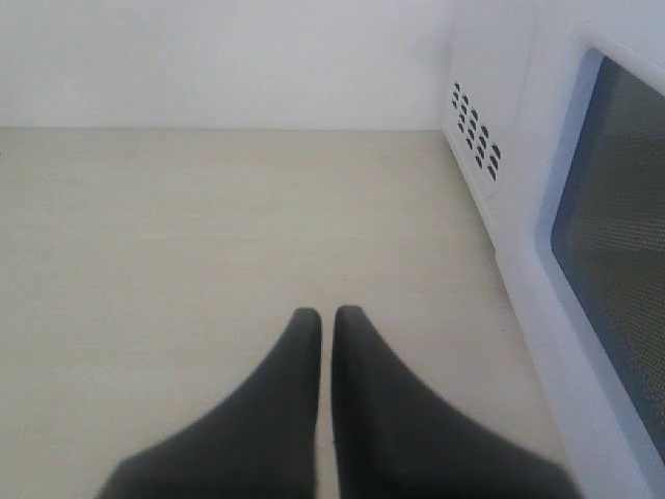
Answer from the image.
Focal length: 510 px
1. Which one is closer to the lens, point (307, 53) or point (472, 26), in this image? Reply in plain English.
That would be point (472, 26).
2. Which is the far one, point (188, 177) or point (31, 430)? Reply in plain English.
Probably point (188, 177).
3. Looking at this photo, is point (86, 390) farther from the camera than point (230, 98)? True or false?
false
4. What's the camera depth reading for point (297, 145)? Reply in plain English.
Close to 63.0 centimetres.
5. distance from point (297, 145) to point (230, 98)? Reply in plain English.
I'd say 10.0 centimetres.
